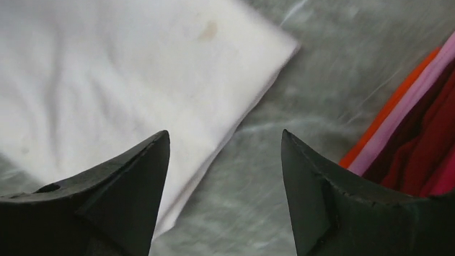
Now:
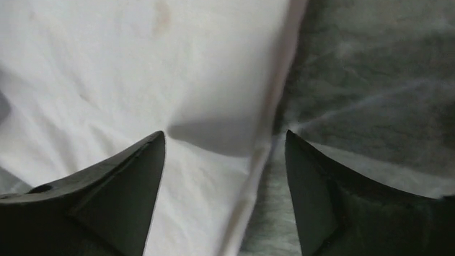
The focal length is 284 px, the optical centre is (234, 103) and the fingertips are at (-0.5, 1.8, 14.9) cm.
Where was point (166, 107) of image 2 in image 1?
[181, 87]
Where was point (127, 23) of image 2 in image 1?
[181, 24]
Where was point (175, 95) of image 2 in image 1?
[192, 81]
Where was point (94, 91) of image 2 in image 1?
[123, 58]
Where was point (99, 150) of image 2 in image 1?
[96, 108]
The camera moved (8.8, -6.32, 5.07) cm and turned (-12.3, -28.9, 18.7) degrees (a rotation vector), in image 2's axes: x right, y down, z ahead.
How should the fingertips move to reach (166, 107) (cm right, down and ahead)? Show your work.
Same point in image 1: (181, 87)
Lens distortion: small
Corrected for the turn = (181, 87) rotated by (12.3, 28.9, -18.7) degrees = (313, 17)
Disparity in x = 313 - 166 = 147 px
Pixels from centre = 313 - 234 = 79 px
Depth = (focal length · move right - pixels from centre · move ahead) / disparity = (284 · 8.8 - 79 · 5.07) / 147 = (2499.2 - 400.53) / 147 = 2098.67 / 147 = 14.3 cm
Right of the camera = (x - centre x) · depth / focal length = (166 - 234) · 14.3 / 284 = -3.4 cm
Down from the camera = (y - centre y) · depth / focal length = (107 - 103) · 14.3 / 284 = 0.2 cm
From the fingertips = (right, down, depth) - fingertips = (-3.4, 0.2, 14.3) - (-0.5, 1.8, 14.9) = (-2.9, -1.6, -0.6) cm
Is that point where the fingertips would close? maybe
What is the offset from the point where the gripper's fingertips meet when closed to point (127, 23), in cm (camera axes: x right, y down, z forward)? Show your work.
Same point in image 1: (181, 24)
Lens distortion: small
Corrected for the turn = (181, 24) rotated by (12.3, 28.9, -18.7) degrees = (291, -49)
Disparity in x = 291 - 127 = 164 px
Pixels from centre = 291 - 234 = 57 px
Depth = (focal length · move right - pixels from centre · move ahead) / disparity = (284 · 8.8 - 57 · 5.07) / 164 = (2499.2 - 288.99) / 164 = 2210.21 / 164 = 13.5 cm
Right of the camera = (x - centre x) · depth / focal length = (127 - 234) · 13.5 / 284 = -5.1 cm
Down from the camera = (y - centre y) · depth / focal length = (23 - 103) · 13.5 / 284 = -3.8 cm
From the fingertips = (right, down, depth) - fingertips = (-5.1, -3.8, 13.5) - (-0.5, 1.8, 14.9) = (-4.6, -5.6, -1.4) cm
Is that point where the fingertips would close? no
